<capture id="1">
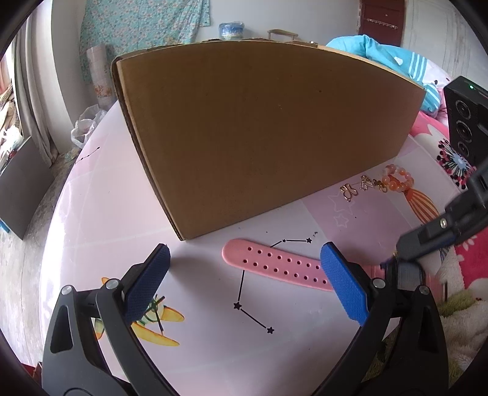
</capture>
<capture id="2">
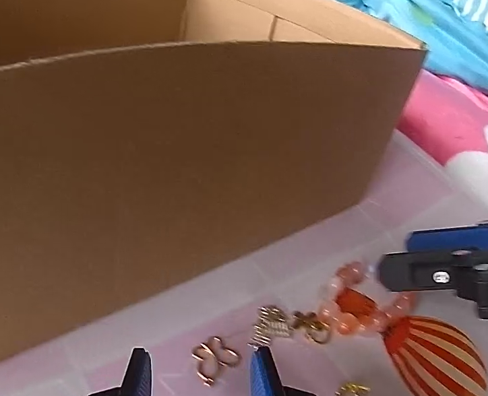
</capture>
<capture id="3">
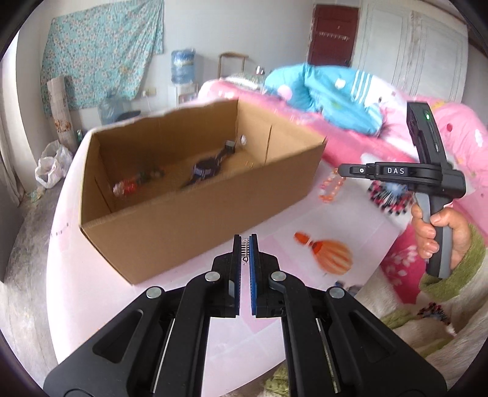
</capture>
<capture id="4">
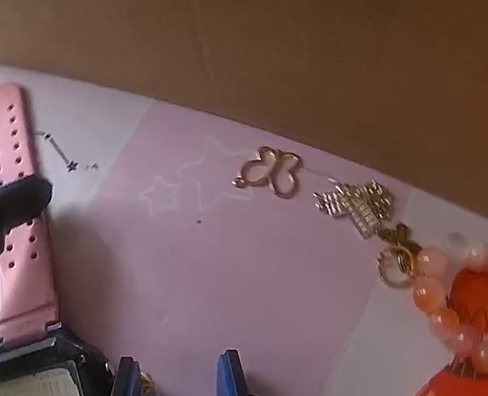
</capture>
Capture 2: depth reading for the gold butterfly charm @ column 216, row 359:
153 mm
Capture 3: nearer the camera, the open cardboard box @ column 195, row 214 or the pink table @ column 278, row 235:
The open cardboard box
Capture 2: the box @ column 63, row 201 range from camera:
106 mm
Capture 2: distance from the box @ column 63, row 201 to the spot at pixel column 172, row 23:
269 mm
